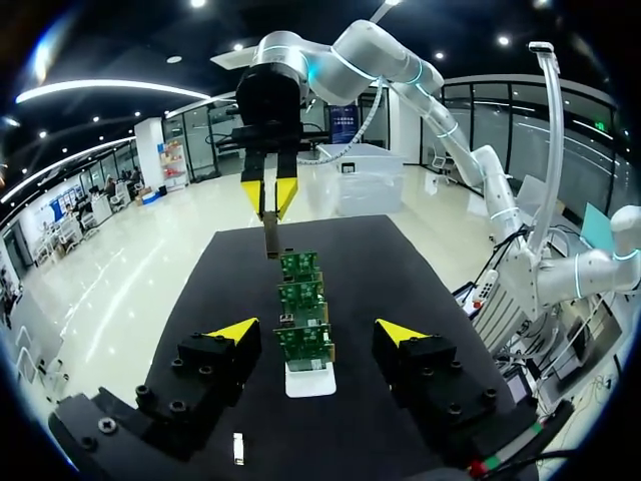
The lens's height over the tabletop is 34.9 cm.
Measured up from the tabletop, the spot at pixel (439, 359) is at 27.6 cm.
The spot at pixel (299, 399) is 0.0 cm above the tabletop.
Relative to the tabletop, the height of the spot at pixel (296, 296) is 12.8 cm.
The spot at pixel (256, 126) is 35.8 cm above the tabletop.
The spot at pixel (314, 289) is 13.9 cm above the tabletop.
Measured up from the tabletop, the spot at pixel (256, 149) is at 33.1 cm.
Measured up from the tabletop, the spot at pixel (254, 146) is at 33.4 cm.
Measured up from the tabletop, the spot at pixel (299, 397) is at 0.0 cm.
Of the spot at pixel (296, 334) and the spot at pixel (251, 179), the spot at pixel (296, 334) is lower.
